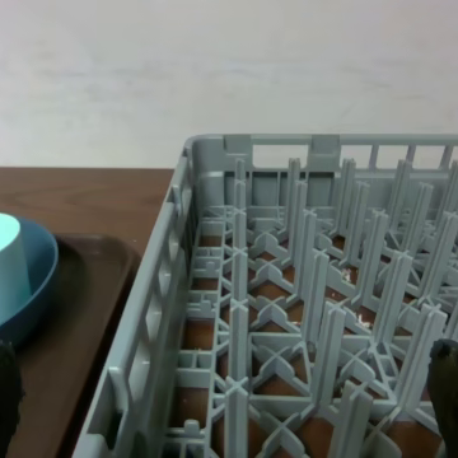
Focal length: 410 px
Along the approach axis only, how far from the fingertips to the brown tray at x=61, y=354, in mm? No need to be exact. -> 177 millimeters
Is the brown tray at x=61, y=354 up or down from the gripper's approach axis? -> down
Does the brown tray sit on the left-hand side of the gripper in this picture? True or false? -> true
